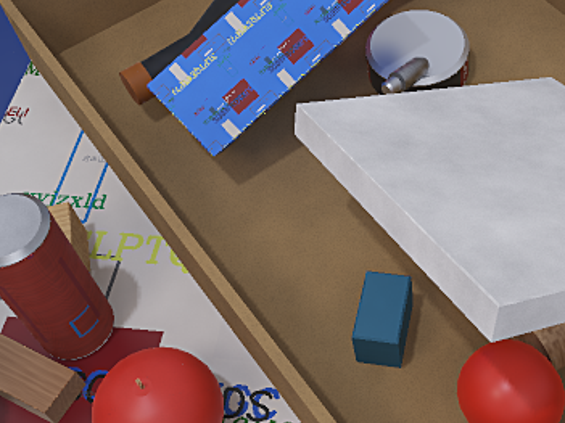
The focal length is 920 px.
- how far the point at [371, 103] from the plug at [406, 76]
(A) 930 mm (B) 226 mm (C) 112 mm (D) 459 mm
- C
- Range to the plug at [406, 76]?
(A) 4966 mm (B) 694 mm (C) 2577 mm (D) 1337 mm
- B
- Camera distance of the block at [383, 319]?
(A) 600 mm (B) 940 mm (C) 1473 mm (D) 383 mm
- A
- Report the depth value at the point at [374, 373].
(A) 622 mm (B) 411 mm
- A
- How far does the point at [71, 251] lie from the point of view of this shot?
(A) 2739 mm (B) 1289 mm (C) 607 mm
- C
- how far is the box at [277, 34] from the point at [71, 251] in real life
(A) 127 mm (B) 210 mm
- B
- What's the distance from my viewpoint to the box at [277, 34]?
(A) 355 mm (B) 99 mm (C) 670 mm (D) 188 mm
- C
